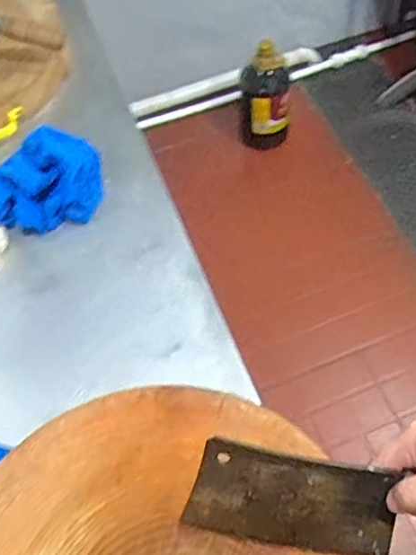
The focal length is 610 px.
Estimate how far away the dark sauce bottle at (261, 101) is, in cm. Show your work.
Endpoints: (266, 39), (264, 149)
Physical size ≈ 33.3 cm
Apparent size = √((266 - 264)² + (149 - 39)²) = 110 px
Distance = focal length × physical size / apparent size = 610 × 33.3 / 110 = 184.7 cm
